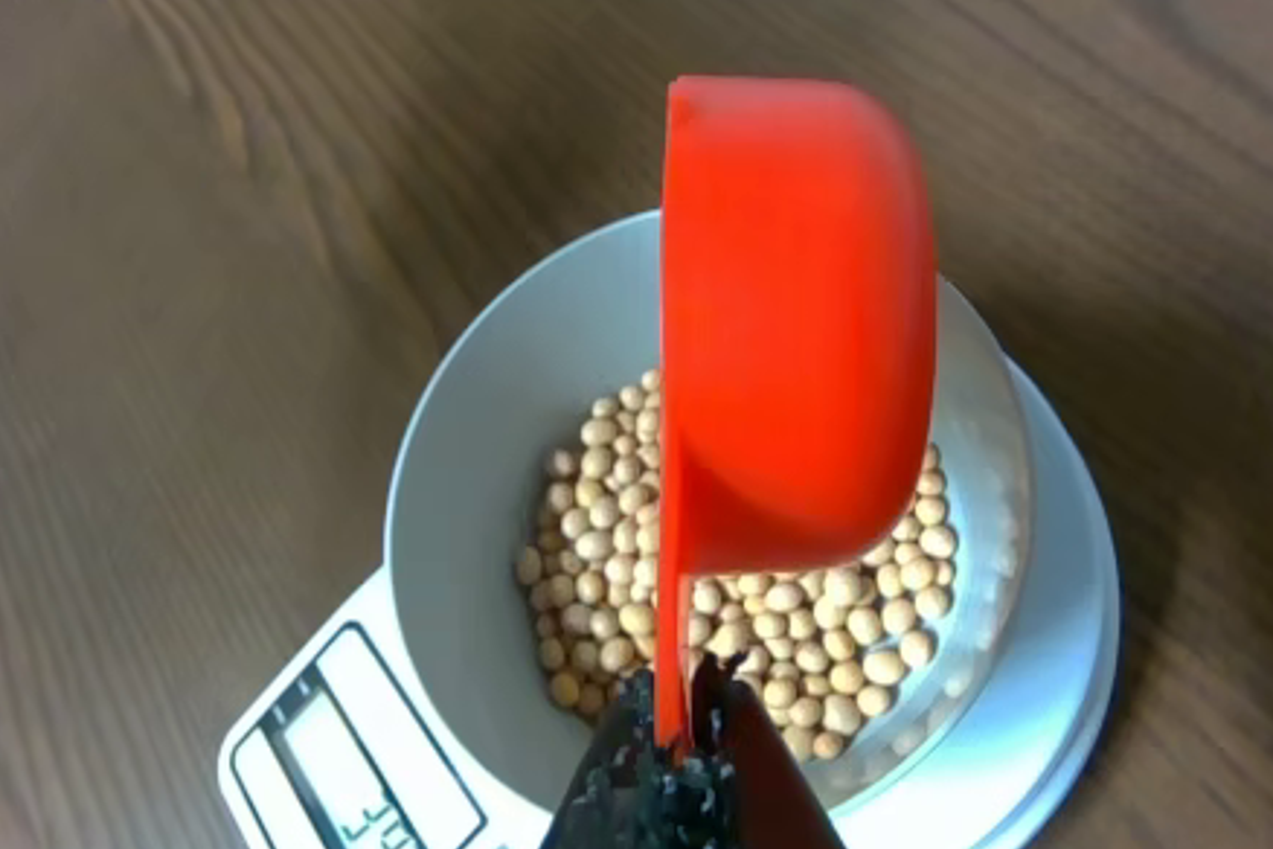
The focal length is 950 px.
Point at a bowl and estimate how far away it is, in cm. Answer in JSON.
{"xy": [559, 344], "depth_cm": 20.9}
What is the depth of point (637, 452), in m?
0.21
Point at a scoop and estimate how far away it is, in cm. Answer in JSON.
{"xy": [797, 254], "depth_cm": 9.4}
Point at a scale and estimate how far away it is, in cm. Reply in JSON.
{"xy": [390, 838], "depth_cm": 23.1}
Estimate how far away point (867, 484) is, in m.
0.10
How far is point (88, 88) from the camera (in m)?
0.43
